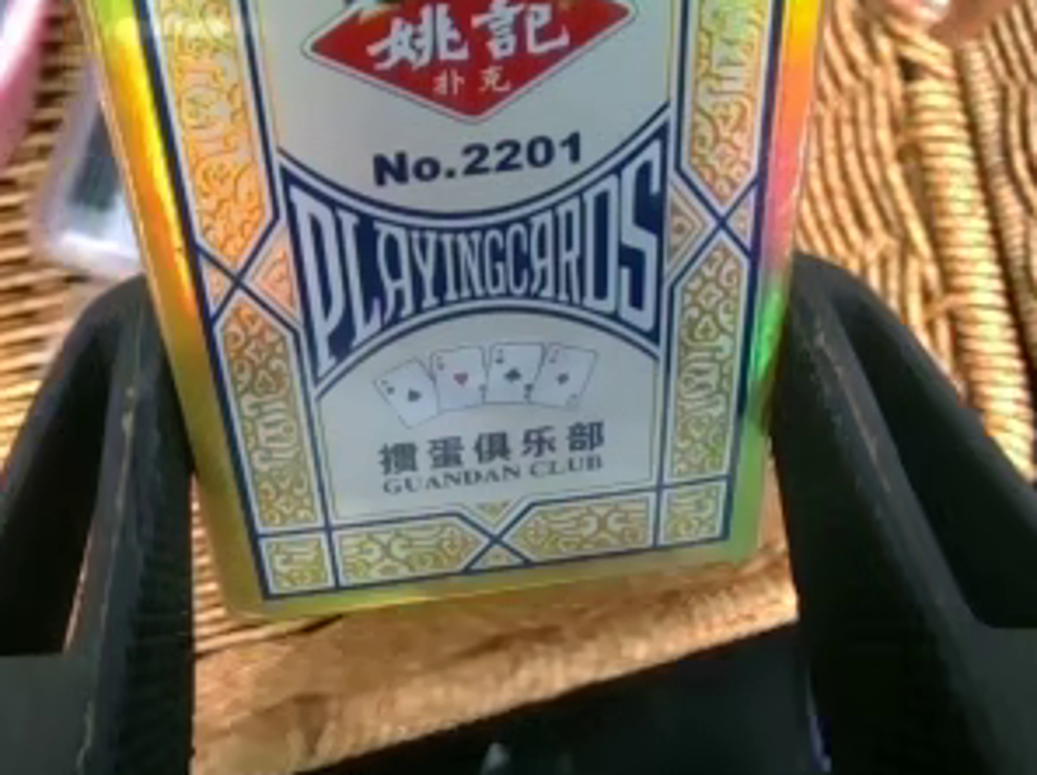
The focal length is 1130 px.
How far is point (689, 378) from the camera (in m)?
0.105
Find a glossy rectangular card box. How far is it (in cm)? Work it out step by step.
Position in the image: (452, 127)
Edge pixels: (123, 164), (797, 164)
Size in the image = 797 - 123 = 674 px
Actual size ≈ 5.6 cm
Distance = focal length · actual size / size in the image = 1130 · 5.6 / 674 = 9.4 cm
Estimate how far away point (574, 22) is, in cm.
8.6
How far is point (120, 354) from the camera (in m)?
0.105
